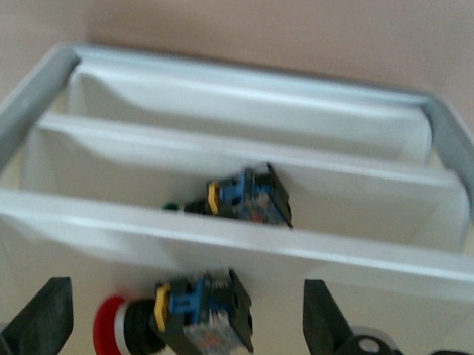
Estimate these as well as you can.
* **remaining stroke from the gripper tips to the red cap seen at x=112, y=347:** 3 centimetres.
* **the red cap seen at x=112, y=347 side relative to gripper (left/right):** Left.
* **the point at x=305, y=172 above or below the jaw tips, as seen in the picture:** Above.
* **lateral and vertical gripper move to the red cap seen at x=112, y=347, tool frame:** Left 4 centimetres / down 4 centimetres.
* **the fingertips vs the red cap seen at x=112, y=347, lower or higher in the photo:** Higher.
